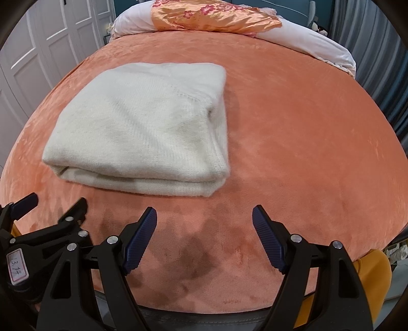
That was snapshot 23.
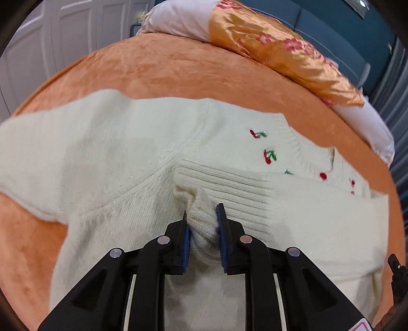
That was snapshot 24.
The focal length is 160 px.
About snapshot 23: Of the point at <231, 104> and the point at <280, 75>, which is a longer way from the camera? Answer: The point at <280, 75>
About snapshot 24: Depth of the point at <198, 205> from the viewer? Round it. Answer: Roughly 11 cm
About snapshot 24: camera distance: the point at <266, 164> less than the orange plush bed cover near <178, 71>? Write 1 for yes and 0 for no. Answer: 1
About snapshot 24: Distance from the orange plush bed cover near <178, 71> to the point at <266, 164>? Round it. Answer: Roughly 25 cm
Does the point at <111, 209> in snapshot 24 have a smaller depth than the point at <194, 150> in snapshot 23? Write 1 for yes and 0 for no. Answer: 1
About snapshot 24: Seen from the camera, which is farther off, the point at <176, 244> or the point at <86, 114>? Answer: The point at <86, 114>
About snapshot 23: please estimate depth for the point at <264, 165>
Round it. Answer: Roughly 19 cm
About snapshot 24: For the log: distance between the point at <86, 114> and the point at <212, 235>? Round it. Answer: Roughly 17 cm
